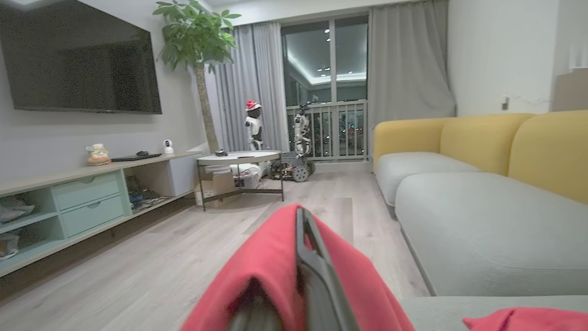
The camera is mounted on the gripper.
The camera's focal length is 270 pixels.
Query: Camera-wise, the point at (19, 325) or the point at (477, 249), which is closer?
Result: the point at (477, 249)
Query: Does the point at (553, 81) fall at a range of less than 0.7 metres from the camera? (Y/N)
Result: N
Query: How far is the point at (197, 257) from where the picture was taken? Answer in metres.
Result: 1.51 metres
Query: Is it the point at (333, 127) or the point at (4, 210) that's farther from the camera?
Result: the point at (333, 127)
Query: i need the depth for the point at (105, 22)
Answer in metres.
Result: 2.00 metres
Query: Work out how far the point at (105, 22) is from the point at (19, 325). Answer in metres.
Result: 1.98 metres
